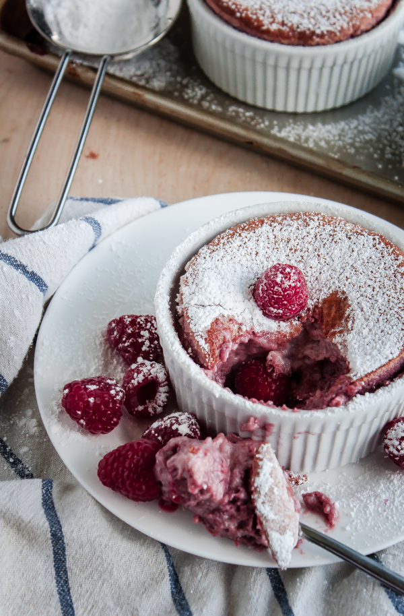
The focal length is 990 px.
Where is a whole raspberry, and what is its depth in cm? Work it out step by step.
Position in the image: (94, 404)
Opposite edges: (63, 390), (121, 415)
Span in pixels = sqrt((121 - 63)^2 + (415 - 390)^2) = 63 px
Real span ≈ 2.2 cm
Depth = focal length * real span / span in pixels = 990 * 2.2 / 63 = 34.6 cm
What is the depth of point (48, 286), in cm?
39.7
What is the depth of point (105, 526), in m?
0.343
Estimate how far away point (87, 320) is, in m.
0.384
